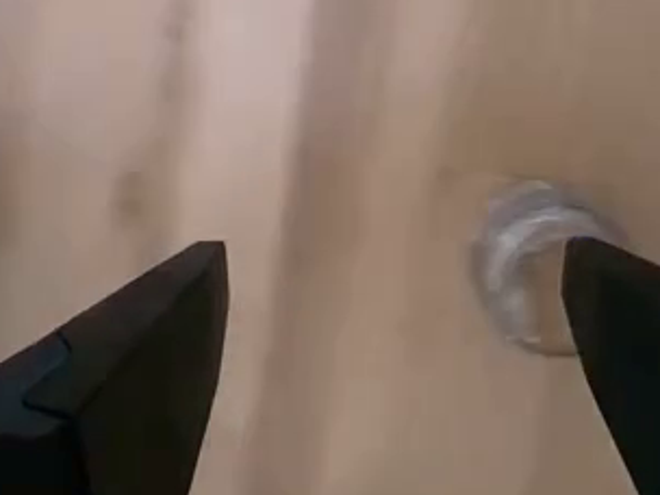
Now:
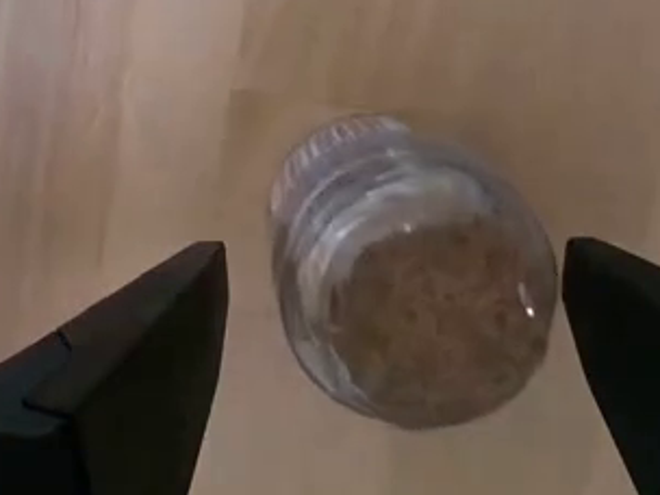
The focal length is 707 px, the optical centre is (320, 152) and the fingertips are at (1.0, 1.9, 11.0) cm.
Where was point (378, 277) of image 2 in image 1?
[531, 269]
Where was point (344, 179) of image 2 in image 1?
[511, 216]
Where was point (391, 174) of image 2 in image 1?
[541, 212]
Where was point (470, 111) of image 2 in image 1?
[596, 175]
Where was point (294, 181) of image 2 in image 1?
[483, 221]
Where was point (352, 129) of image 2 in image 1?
[518, 189]
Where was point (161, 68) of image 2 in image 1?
[391, 155]
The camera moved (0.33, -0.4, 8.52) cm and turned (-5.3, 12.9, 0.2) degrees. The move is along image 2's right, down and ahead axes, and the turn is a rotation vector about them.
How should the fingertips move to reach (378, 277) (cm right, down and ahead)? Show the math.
Same point in image 1: (531, 269)
Lens distortion: small
Without the rotation = (531, 269) rotated by (5.3, -12.9, -0.2) degrees = (365, 199)
Disparity in y = 199 − 277 = -78 px
Pixels from centre = 199 − 152 = 47 px
Depth = (focal length × move down − pixels from centre × move ahead) / disparity = (707 × (-0.4) − 47 × 8.52) / (-78) = (-282.8 − 400.44) / (-78) = -683.24 / (-78) = 8.8 cm
Right of the camera = (x − centre x) × depth / focal length = (378 − 320) × 8.8 / 707 = 0.7 cm
Down from the camera = (y − centre y) × depth / focal length = (277 − 152) × 8.8 / 707 = 1.6 cm
From the fingertips = (right, down, depth) − fingertips = (0.7, 1.6, 8.8) − (1.0, 1.9, 11.0) = (-0.3, -0.3, -2.2) cm
If I closed now, would that point be between the fingertips? maybe
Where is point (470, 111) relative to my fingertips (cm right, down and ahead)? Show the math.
Same point in image 1: (596, 175)
Lens distortion: small
Without the rotation = (596, 175) rotated by (5.3, -12.9, -0.2) degrees = (425, 109)
Disparity in x = 425 − 470 = -45 px
Pixels from centre = 425 − 320 = 105 px
Depth = (focal length × move right − pixels from centre × move ahead) / disparity = (707 × 0.33 − 105 × 8.52) / (-45) = (233.31 − 894.6) / (-45) = -661.29 / (-45) = 14.7 cm
Right of the camera = (x − centre x) × depth / focal length = (470 − 320) × 14.7 / 707 = 3.1 cm
Down from the camera = (y − centre y) × depth / focal length = (111 − 152) × 14.7 / 707 = -0.9 cm
From the fingertips = (right, down, depth) − fingertips = (3.1, -0.9, 14.7) − (1.0, 1.9, 11.0) = (2.1, -2.8, 3.7) cm
If I closed now, would that point be between the fingertips? no
